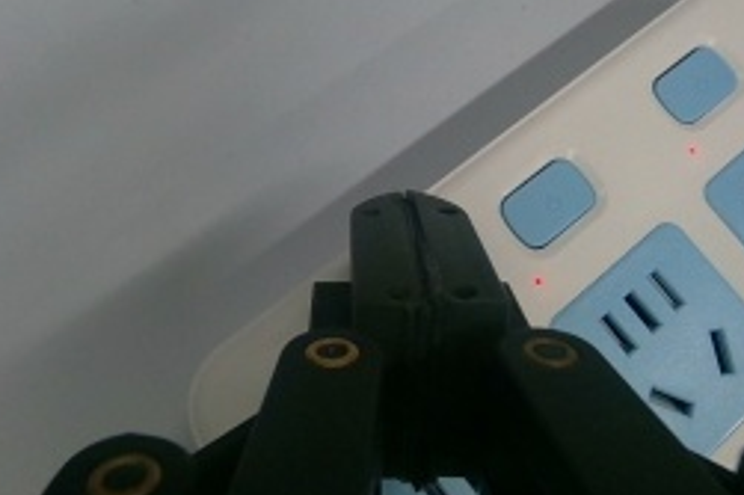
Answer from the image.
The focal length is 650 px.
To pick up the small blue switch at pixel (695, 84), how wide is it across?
11 millimeters or so.
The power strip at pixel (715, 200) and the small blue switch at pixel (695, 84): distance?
Approximately 24 millimeters.
